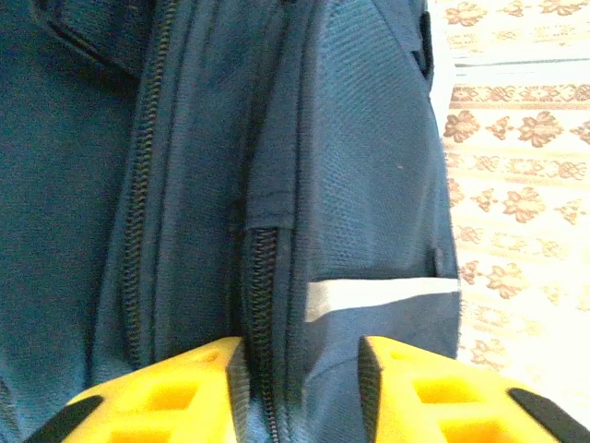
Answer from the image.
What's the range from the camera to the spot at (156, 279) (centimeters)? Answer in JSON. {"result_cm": 7.8}
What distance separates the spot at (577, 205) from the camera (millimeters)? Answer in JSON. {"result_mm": 602}
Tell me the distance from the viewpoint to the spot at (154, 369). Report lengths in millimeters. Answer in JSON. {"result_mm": 73}
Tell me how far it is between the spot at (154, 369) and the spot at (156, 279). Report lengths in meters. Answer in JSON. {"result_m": 0.019}
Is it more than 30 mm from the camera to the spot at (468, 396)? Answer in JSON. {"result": true}
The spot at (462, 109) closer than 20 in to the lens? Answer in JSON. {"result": false}
